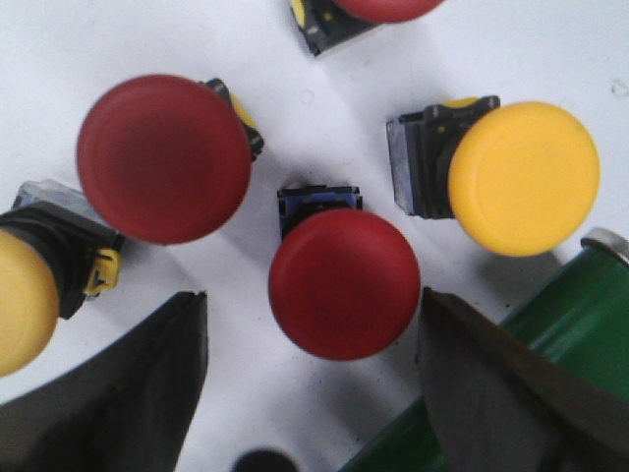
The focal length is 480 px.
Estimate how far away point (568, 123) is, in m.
0.12
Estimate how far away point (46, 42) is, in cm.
16.8
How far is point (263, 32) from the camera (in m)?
0.18
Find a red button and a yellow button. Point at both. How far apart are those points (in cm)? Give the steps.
Red button: at (344, 279), depth ≈ 11.8 cm
Yellow button: at (525, 174), depth ≈ 11.9 cm
Offset in the image plane ≈ 5.1 cm
Depth offset = 11.9 - 11.8 = 0.1 cm
Straight-line distance = √(offset in the image plane² + depth offset²) = √(5.1² + 0.1²) = 5.1 cm
